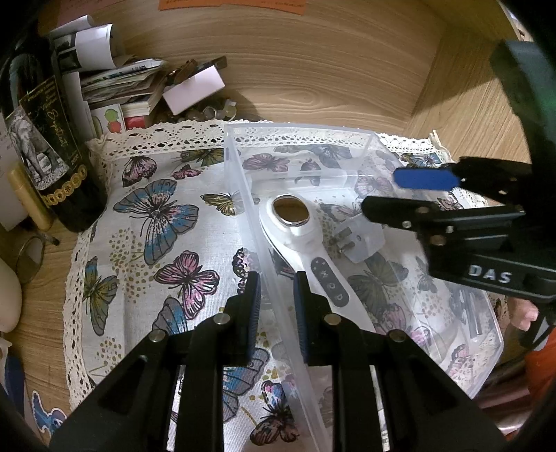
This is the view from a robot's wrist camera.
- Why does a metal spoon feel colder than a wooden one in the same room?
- Metal conducts heat away from your hand faster than wood does.
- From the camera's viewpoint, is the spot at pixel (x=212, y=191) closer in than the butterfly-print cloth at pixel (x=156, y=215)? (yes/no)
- no
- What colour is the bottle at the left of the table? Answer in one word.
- Black
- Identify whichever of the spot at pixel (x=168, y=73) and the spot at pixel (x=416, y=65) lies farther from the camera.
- the spot at pixel (x=416, y=65)
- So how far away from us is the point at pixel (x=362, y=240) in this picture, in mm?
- 174 mm
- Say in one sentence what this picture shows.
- A black gripper is held over a clear plastic box with a few items in it, on a table covered by a patterned cloth.
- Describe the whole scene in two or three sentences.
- A clear plastic box holding a white handled object and other small items sits on a table covered with a lace-edged butterfly cloth. A black bottle, stacked papers and other clutter are at the back left, against a wooden surface. A black mechanical device reaches in from the right, with a person's hand visible near it, and dark gripper fingers are at the bottom.
